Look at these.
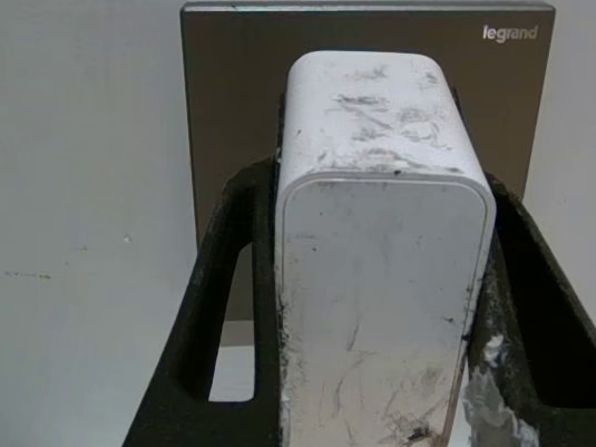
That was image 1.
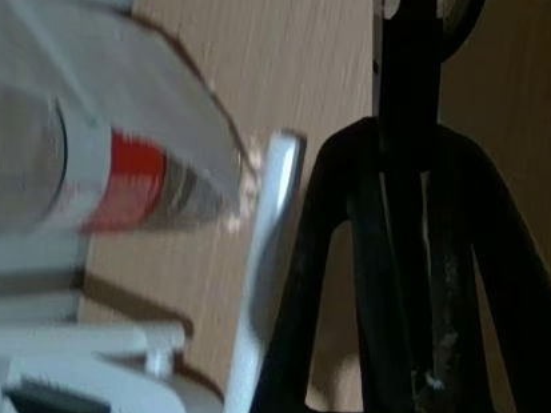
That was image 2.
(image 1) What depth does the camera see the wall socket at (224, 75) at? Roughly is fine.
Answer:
7 inches
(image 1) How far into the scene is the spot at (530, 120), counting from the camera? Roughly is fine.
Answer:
7 inches
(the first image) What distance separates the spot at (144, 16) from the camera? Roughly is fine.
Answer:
7 inches
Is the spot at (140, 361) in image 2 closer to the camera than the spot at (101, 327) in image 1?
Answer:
No
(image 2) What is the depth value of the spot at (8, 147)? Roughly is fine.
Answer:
13 inches
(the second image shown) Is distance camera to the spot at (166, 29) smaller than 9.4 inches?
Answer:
No
